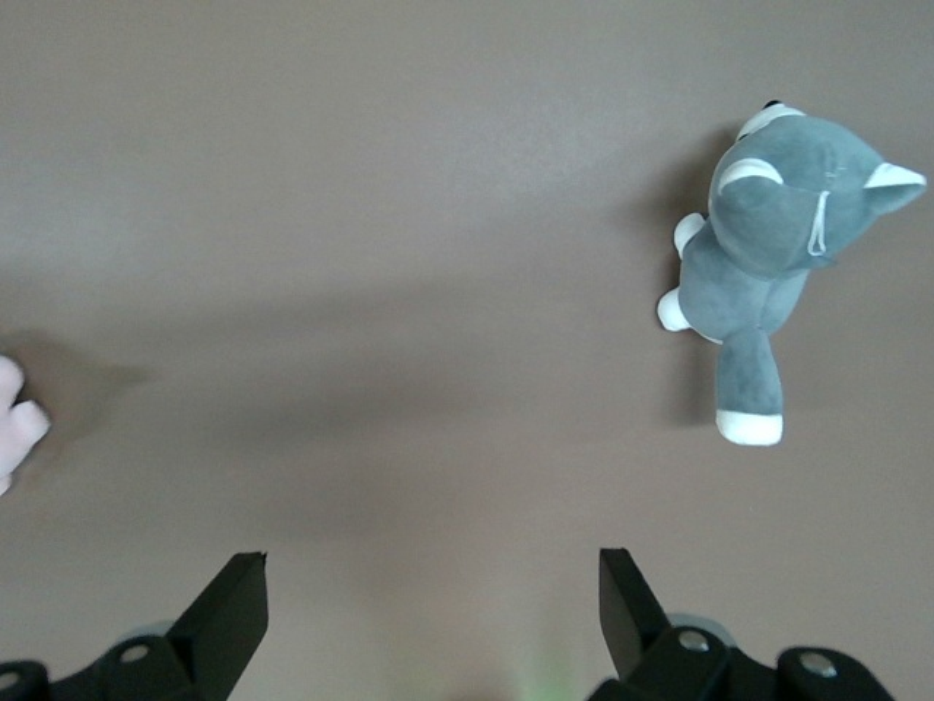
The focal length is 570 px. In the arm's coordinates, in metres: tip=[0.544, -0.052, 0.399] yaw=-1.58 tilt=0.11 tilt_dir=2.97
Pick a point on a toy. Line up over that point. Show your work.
Toy: pixel (799, 189)
Going straight down, the gripper lands at: (462, 320)
Error right in the picture ≈ 0.236 m
Error up in the picture ≈ 0.116 m
Picture right, in the arm's axes = (cos(yaw), sin(yaw)) = (cos(-1.58), sin(-1.58)) = (-0.009, -1.000)
Picture up, in the arm's axes = (-sin(yaw), cos(yaw)) = (1.000, -0.009)
Move = error right × picture right + error up × picture up = 0.236 × (-0.009, -1.000) + 0.116 × (1.000, -0.009) = (0.114, -0.237) m
New position = tip + move = (0.544, -0.052) + (0.114, -0.237) = (0.658, -0.289) m
Length of the move = √(0.114² + (-0.237)²) = 0.263 m
Lined up already (within 0.02 m)? 0.263 ≥ 0.02, so no
